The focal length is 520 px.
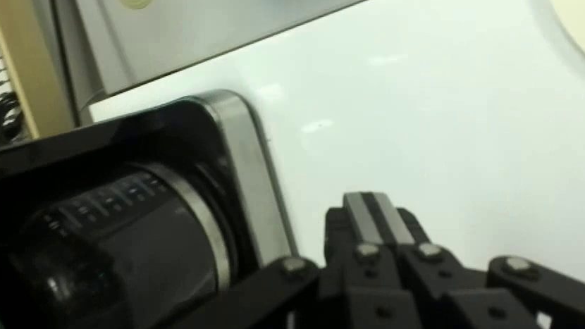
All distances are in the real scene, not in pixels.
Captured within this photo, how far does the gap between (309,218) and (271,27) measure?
0.738 feet

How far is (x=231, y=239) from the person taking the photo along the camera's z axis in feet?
1.131

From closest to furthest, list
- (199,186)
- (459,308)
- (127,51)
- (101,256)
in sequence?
1. (459,308)
2. (101,256)
3. (199,186)
4. (127,51)

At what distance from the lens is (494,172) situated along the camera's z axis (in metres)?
0.333

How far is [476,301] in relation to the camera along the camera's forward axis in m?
0.104

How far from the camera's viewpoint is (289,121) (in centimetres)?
40.3

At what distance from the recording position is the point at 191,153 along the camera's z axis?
0.370 metres

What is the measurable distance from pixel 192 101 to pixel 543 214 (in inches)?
9.44

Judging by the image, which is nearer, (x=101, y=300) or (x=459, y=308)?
(x=459, y=308)

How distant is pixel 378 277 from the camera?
11.9 cm

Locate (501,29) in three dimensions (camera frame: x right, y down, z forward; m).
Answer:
(0.122, -0.079, 0.310)

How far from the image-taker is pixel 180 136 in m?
0.372

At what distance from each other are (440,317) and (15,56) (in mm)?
575

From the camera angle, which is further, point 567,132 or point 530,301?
point 567,132

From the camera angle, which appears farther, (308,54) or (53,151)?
(308,54)

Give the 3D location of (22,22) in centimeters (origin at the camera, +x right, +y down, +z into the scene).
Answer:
(-30.3, -15.9, 57.2)

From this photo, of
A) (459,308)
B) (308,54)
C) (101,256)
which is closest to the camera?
(459,308)

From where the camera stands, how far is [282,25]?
20.58 inches

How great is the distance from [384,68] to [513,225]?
13.2 cm

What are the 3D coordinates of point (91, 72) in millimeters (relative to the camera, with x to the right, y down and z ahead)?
(-260, -119, 660)

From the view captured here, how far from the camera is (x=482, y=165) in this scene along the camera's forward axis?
0.336 meters

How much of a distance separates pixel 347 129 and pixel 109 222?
0.179 m

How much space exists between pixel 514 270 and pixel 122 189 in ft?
0.861
